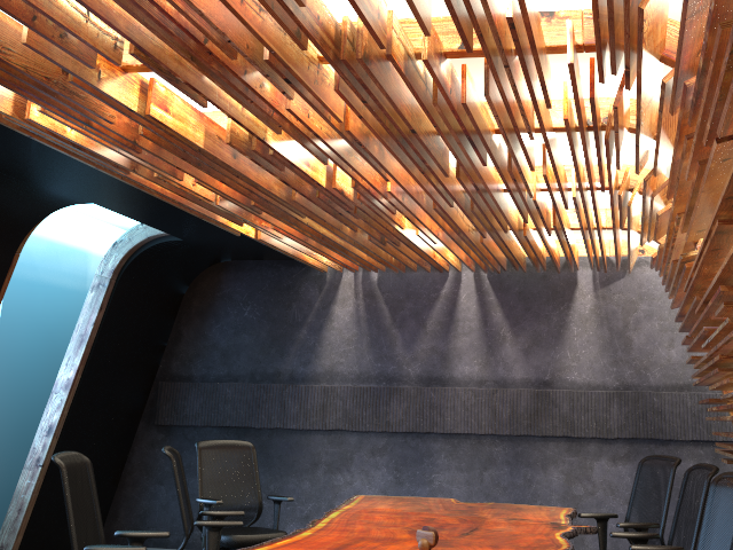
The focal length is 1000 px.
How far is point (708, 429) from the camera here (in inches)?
396

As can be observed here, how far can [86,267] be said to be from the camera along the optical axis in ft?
39.2

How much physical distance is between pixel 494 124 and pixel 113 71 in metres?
2.22

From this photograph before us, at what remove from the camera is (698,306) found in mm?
6505

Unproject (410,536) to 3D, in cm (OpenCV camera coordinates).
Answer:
(25, 141, 588)

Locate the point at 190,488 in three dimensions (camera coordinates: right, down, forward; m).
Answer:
(-1.84, 2.20, 11.31)

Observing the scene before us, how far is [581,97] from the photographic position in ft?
16.2

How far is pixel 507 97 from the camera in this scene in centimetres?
480

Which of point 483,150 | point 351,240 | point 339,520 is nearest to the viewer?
point 483,150

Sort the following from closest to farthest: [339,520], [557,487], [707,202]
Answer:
[707,202], [339,520], [557,487]

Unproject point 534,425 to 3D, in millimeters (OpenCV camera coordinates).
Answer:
(1696, 1489, 10487)

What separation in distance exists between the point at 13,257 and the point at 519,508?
14.7 ft

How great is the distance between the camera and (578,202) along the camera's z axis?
7452 millimetres

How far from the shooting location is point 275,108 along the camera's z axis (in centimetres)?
505

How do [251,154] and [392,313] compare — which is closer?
[251,154]

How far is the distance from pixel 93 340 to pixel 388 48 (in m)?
6.69

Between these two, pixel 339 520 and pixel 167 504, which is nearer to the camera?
pixel 339 520

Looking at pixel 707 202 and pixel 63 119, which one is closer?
pixel 707 202

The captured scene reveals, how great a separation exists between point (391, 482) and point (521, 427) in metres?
1.45

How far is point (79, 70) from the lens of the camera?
15.3 ft

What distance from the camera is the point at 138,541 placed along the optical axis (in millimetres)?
5907

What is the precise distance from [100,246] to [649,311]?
6359 mm

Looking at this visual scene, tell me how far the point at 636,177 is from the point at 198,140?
330cm
